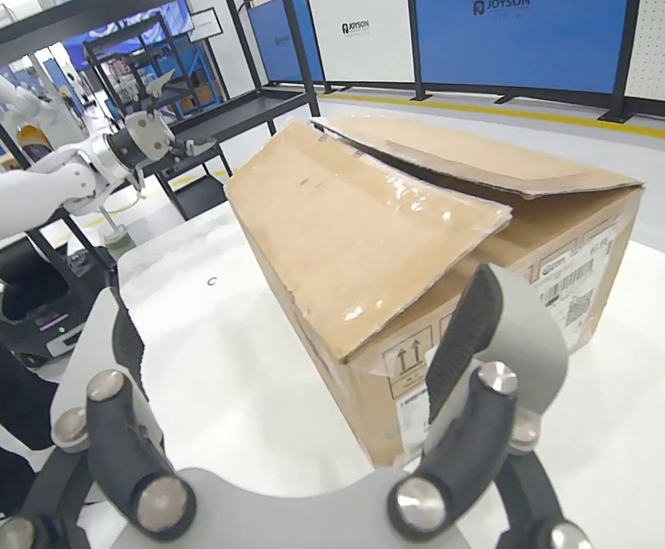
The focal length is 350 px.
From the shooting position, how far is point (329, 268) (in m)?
0.22

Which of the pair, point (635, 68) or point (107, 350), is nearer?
point (107, 350)

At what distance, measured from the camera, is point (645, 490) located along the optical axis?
0.25m

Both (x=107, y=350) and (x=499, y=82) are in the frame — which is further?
(x=499, y=82)

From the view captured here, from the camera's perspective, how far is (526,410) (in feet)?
0.27

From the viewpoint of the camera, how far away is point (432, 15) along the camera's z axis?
2441 millimetres

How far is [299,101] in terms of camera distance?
92.1 cm

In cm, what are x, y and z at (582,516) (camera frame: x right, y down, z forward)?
(17.0, 16.6, 24.6)

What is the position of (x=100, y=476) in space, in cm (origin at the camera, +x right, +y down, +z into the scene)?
(-4.4, 3.9, 6.4)

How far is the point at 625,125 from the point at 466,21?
1230 millimetres

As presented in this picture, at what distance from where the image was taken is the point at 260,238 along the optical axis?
0.928ft

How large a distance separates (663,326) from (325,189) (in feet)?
1.11

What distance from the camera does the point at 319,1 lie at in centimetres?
315.7

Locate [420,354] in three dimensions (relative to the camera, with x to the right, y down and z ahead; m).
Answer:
(0.050, 0.050, 0.213)

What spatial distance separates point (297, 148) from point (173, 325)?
12.14 inches

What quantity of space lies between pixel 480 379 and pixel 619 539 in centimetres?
26.6

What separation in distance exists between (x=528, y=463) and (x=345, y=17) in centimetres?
382.7

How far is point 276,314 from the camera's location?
1.483 feet

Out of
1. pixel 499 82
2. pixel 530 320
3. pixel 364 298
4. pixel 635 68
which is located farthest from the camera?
pixel 499 82

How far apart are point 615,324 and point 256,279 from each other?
1.396 feet

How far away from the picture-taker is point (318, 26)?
335.3 cm

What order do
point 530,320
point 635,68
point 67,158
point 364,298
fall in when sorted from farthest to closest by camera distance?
point 635,68 > point 67,158 > point 364,298 > point 530,320

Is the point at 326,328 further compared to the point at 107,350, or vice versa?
the point at 326,328
